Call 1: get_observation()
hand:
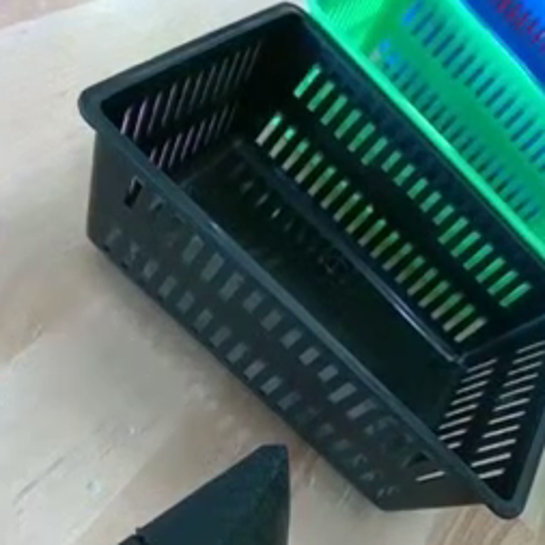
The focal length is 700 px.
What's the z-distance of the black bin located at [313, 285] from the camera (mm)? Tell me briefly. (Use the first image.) The black bin located at [313, 285] sits about 271 mm away.
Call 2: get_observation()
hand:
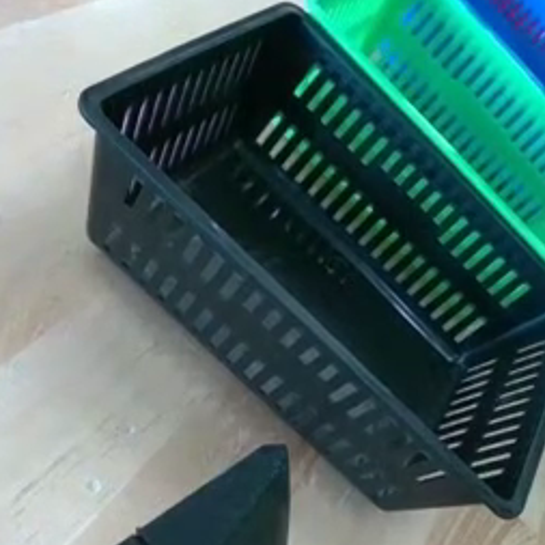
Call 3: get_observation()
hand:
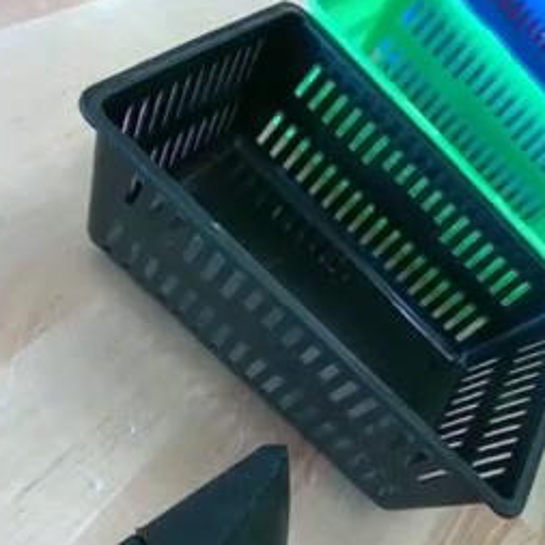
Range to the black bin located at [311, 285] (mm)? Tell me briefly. 271 mm or so.
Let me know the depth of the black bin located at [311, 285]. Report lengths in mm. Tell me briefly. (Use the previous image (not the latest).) Depth: 271 mm.
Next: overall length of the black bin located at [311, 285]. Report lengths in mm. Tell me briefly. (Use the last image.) 160 mm, roughly.
